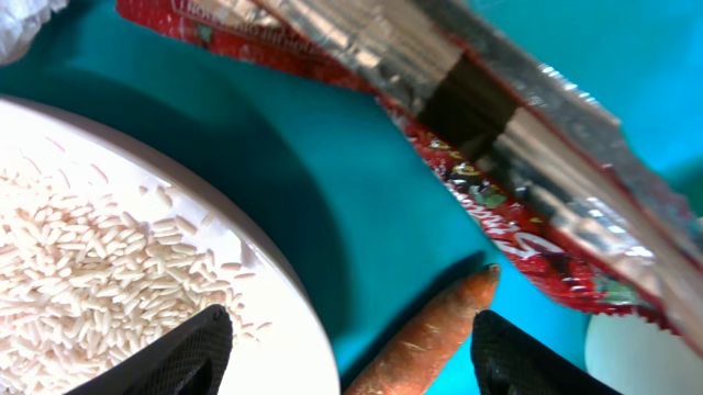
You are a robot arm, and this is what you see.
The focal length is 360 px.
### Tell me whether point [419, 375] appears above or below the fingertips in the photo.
below

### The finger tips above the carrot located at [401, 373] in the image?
yes

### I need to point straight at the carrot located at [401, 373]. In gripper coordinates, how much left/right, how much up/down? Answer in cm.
1.7 cm to the right and 2.8 cm down

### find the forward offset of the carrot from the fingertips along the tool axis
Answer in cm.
roughly 0.7 cm

